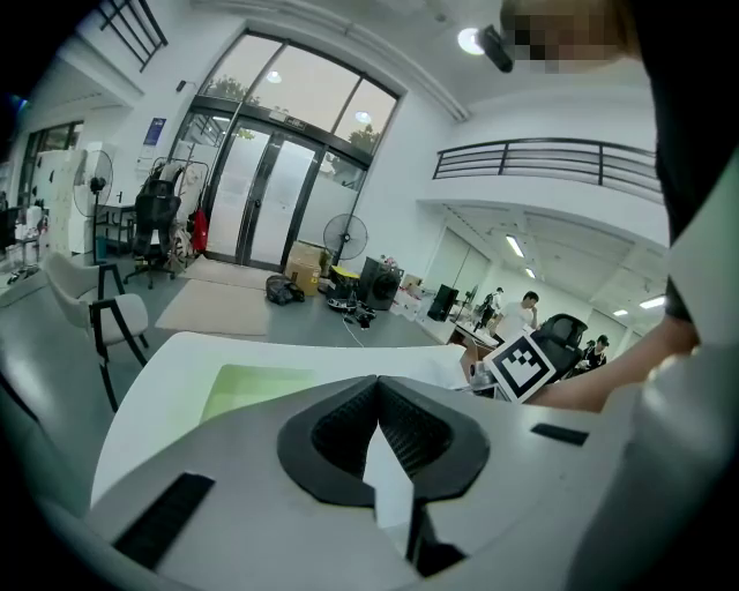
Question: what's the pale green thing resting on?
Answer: It's on a white tabletop.

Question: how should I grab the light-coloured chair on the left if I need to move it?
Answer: By its armrests or backrest.

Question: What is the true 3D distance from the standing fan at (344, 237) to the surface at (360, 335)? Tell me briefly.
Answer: Best guess: 1.68 meters.

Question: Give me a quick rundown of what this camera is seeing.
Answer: A gripper with dark ribbed fingers is in front of a white table that has a pale green item on it. Behind it is a big, bright room with glass doors, fans, chairs and assorted gear on the floor. A person is close by on the right, and a few others are further back.

